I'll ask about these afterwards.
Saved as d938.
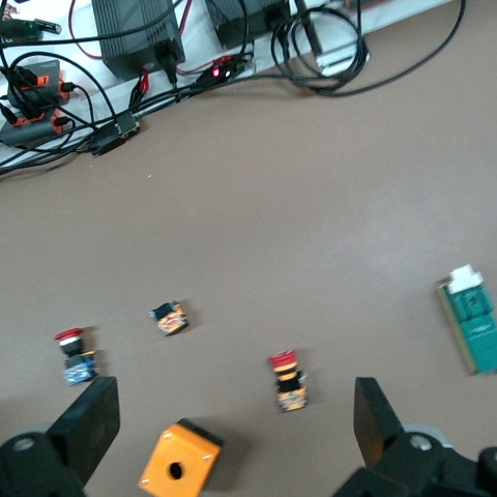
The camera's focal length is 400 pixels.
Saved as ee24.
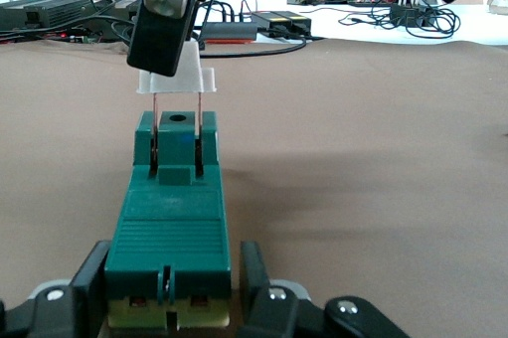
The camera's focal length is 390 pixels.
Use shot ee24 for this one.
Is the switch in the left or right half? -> left
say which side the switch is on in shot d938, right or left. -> right
